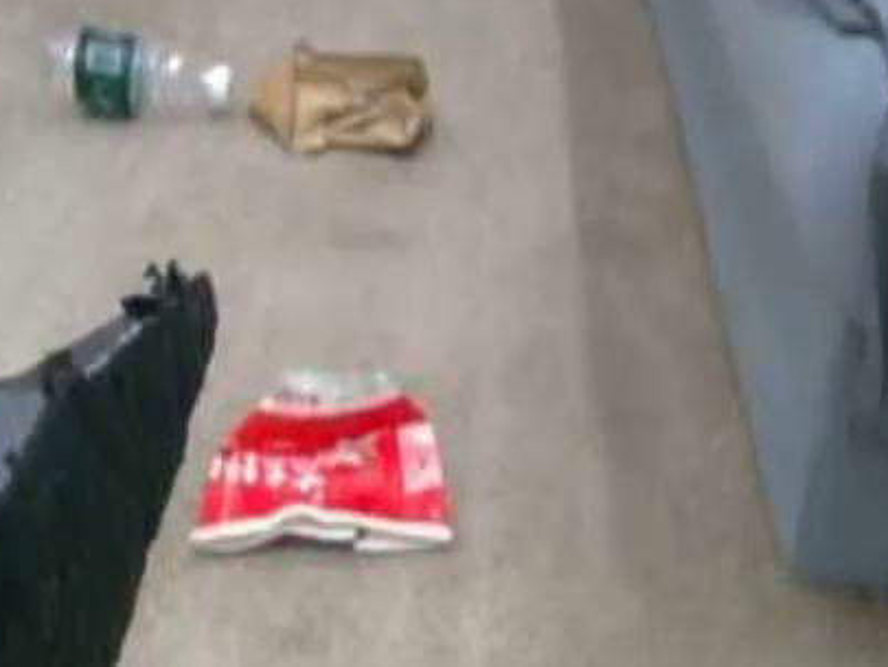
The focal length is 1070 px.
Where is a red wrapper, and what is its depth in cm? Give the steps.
Position in the image: (327, 472)
Endpoints: (211, 461), (441, 461)
Apparent size = 441 - 211 = 230 px
Physical size ≈ 15.6 cm
Distance from the camera = focal length × physical size / apparent size = 1070 × 15.6 / 230 = 72.6 cm
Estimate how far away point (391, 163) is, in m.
1.08
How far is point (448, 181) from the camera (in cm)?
107.5
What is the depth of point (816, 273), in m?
0.63
